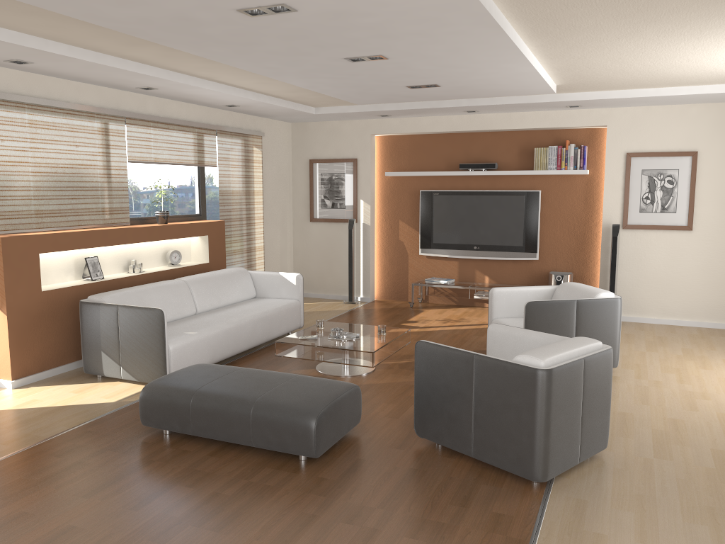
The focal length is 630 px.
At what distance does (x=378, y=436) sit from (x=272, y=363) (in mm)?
1951

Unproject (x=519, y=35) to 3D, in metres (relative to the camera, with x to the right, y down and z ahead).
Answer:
(1.05, -1.58, 4.20)

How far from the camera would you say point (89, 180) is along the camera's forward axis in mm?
5696

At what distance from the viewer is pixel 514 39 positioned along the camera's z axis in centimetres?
406

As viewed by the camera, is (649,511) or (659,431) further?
(659,431)

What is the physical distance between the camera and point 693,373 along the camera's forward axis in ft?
17.7

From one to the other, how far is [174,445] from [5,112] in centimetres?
302

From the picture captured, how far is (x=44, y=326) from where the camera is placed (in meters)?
5.24

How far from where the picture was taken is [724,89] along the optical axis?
6.17 metres

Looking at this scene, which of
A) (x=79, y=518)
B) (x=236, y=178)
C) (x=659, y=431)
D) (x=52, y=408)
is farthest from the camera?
(x=236, y=178)

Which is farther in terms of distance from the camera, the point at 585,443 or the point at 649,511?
the point at 585,443

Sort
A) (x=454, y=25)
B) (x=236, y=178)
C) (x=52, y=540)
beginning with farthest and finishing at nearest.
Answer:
(x=236, y=178)
(x=454, y=25)
(x=52, y=540)

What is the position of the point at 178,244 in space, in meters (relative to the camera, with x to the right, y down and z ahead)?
(-2.09, -0.31, 7.10)

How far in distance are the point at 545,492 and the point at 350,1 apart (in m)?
2.72

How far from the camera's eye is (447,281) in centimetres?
821

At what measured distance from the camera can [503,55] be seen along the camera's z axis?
446cm

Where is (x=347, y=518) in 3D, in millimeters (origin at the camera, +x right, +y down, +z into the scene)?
(-70, 1185, 3023)

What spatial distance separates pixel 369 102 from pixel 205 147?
6.40ft

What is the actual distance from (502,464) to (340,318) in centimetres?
442

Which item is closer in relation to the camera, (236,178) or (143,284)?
(143,284)

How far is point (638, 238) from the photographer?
24.2ft

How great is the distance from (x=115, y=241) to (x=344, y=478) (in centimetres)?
362

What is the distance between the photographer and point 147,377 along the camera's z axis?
4.96m
